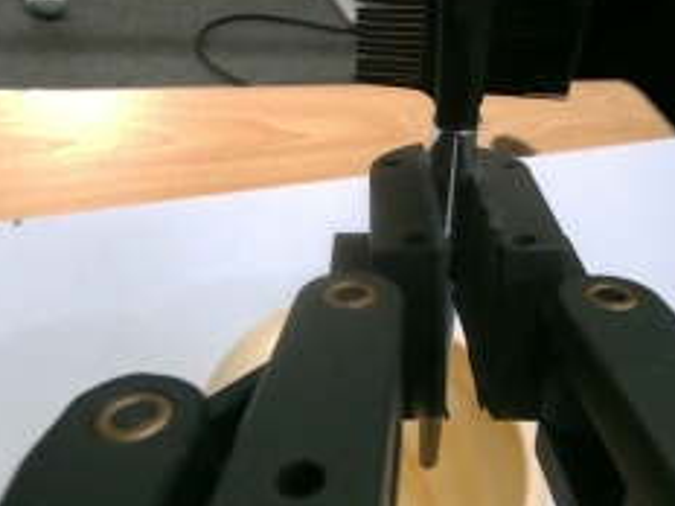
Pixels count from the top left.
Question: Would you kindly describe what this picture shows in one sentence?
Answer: A black gripper holds a slim tool with a dark, comb-like or bristled top above a round, pale yellow object on a white surface, with a light wooden edge and grey floor behind.

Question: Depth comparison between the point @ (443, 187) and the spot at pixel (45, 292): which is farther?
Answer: The spot at pixel (45, 292).

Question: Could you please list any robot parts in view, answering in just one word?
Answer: Gripper

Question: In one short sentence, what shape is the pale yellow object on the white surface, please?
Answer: It is round.

